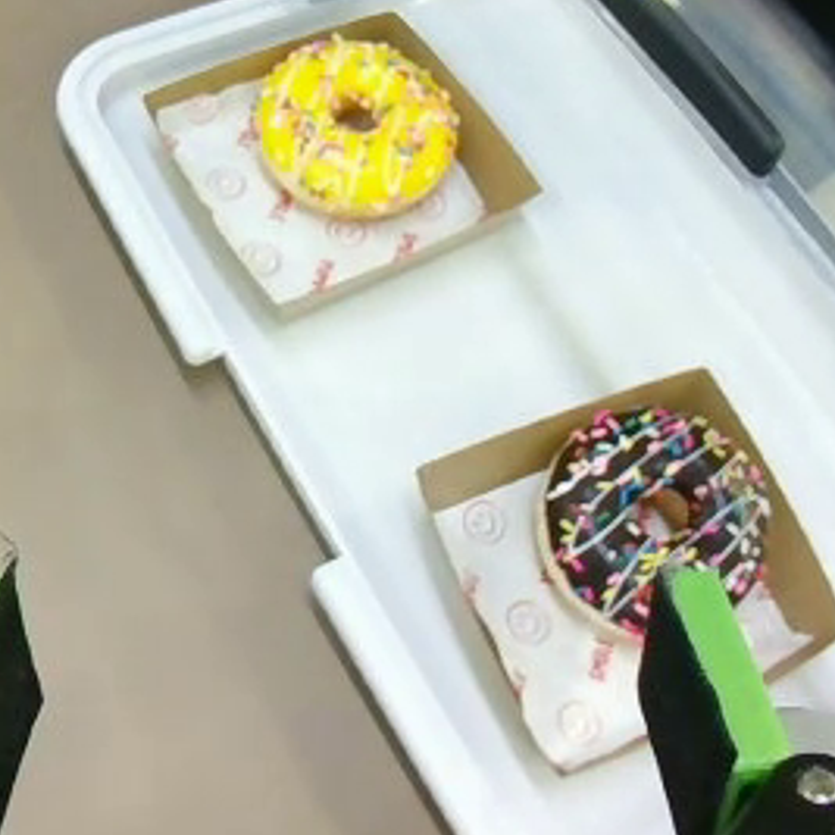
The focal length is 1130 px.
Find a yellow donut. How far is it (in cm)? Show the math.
Location: (358, 132)
Edges: (284, 59), (421, 196)
Span in the image = √((421 − 284)² + (196 − 59)²) = 194 px
Physical span ≈ 9.4 cm
Depth = focal length × physical span / span in the image = 1130 × 9.4 / 194 = 54.8 cm
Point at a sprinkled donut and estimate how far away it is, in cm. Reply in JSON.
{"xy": [648, 486], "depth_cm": 42.5}
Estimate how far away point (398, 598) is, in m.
0.425
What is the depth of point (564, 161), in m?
0.557
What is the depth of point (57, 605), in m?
0.419
